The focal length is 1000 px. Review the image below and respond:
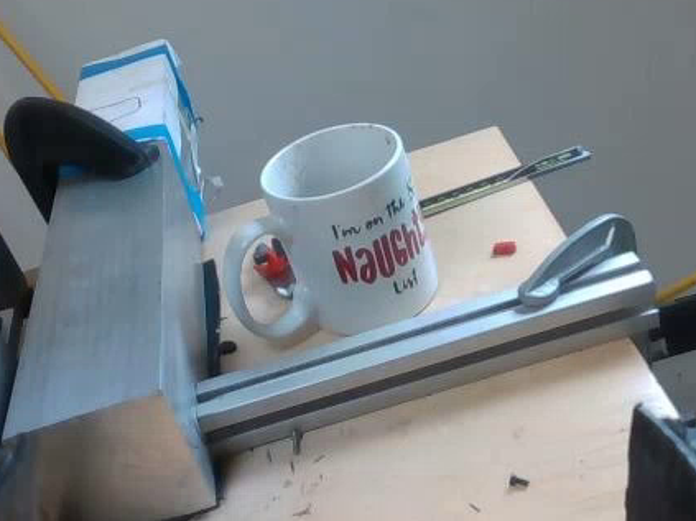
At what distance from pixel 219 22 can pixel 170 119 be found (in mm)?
511

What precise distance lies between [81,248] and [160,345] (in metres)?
0.134

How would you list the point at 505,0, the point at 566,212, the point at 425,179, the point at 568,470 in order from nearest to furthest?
the point at 568,470 < the point at 425,179 < the point at 505,0 < the point at 566,212

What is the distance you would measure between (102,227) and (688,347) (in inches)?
52.03

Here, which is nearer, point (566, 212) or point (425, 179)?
point (425, 179)

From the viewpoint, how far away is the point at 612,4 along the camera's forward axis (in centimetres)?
126.0

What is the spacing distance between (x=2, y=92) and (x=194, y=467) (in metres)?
0.847

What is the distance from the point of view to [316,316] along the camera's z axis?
1.897 ft

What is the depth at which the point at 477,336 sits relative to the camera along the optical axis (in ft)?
1.669

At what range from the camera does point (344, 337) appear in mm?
574

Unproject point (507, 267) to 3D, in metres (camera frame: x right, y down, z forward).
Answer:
(0.095, 0.004, 0.599)

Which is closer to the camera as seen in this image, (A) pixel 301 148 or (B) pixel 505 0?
(A) pixel 301 148

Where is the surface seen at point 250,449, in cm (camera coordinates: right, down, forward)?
(-5.1, 9.9, 52.2)

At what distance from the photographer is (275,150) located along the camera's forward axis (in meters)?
1.311

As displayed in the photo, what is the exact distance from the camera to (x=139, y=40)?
1213mm

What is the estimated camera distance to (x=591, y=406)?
1.592ft

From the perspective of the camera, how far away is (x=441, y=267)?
0.617 meters

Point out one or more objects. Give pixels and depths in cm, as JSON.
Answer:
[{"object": "white mug", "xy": [348, 230], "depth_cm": 53.0}, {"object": "black clamp", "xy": [68, 135], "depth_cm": 65.7}, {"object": "blue-white carton", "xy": [150, 102], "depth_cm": 74.8}, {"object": "aluminium rail", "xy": [438, 347], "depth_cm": 50.8}]
